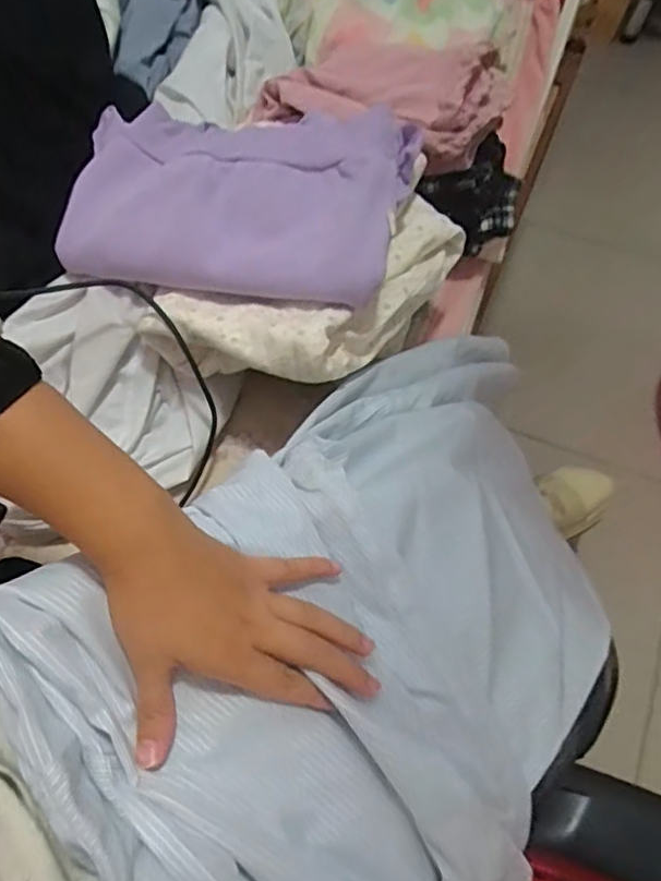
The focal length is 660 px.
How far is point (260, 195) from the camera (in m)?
0.503
